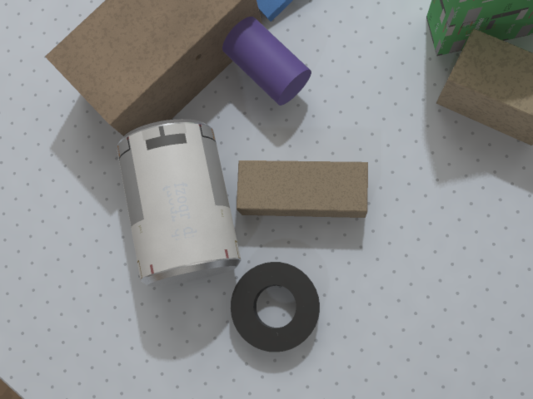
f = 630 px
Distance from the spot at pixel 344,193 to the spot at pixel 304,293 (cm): 8 cm
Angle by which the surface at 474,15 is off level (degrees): 90 deg
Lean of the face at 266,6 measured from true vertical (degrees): 76 deg
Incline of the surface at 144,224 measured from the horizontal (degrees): 33 deg
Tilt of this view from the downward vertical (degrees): 11 deg
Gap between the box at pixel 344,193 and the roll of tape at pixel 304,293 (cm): 4 cm
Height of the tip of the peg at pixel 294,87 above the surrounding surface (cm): 6 cm
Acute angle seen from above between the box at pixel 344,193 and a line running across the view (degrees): 2 deg
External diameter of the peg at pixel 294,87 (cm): 4 cm
